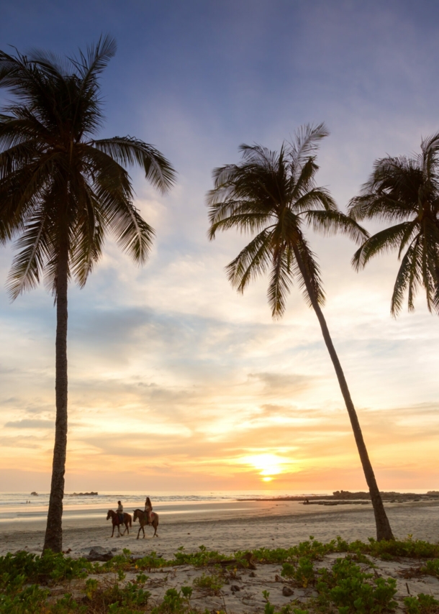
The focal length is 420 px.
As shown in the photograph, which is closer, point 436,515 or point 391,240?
point 391,240

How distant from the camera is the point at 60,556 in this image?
7.28m

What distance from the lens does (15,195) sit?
36.7ft

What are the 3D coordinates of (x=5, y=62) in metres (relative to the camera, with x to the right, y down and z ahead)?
(-5.87, -6.72, 11.58)

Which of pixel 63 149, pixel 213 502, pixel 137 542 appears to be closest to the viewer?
pixel 63 149

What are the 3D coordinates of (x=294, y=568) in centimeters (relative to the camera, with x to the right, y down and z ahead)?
(133, 462, 746)

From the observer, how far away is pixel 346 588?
545 cm

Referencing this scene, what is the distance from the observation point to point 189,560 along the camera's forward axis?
7.82 metres

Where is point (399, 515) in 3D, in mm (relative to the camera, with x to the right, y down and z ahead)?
(9858, 11478, 23172)

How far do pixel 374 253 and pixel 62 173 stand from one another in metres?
11.5

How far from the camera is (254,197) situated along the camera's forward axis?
15555 millimetres

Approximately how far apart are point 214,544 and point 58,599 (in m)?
9.46

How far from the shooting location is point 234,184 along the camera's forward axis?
15680 millimetres

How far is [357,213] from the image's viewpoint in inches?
706

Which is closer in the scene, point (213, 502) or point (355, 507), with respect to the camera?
point (355, 507)

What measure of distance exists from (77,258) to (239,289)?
6.00 m

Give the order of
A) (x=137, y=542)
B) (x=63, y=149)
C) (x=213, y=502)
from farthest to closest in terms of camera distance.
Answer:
(x=213, y=502) → (x=137, y=542) → (x=63, y=149)

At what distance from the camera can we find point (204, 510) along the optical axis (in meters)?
38.5

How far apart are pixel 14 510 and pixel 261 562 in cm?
4009

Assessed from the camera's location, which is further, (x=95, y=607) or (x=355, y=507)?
(x=355, y=507)

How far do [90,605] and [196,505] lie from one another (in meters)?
48.8

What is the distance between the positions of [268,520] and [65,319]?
1938cm

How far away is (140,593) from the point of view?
5270 mm
